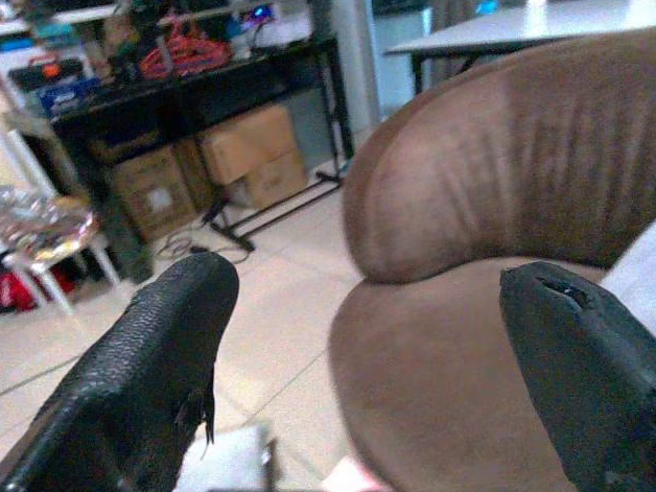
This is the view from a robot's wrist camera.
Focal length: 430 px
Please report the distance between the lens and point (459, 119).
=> about 761 mm
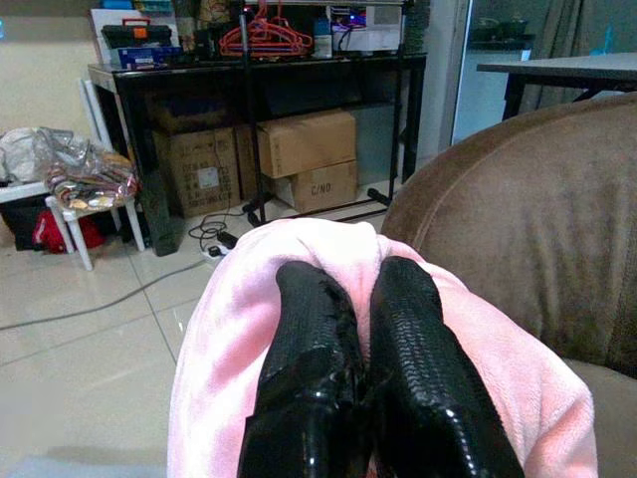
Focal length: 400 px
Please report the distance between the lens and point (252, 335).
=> about 107 mm
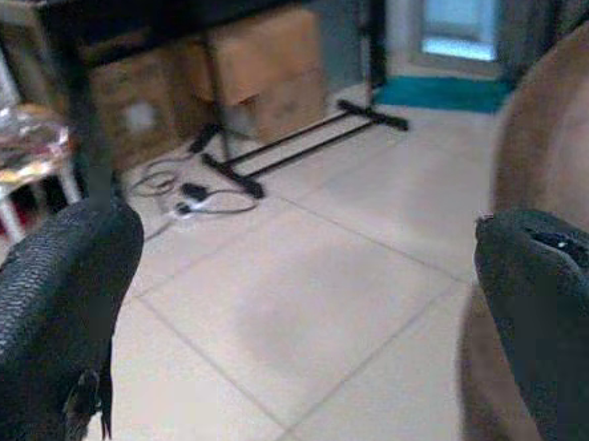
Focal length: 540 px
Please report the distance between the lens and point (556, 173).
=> about 683 mm
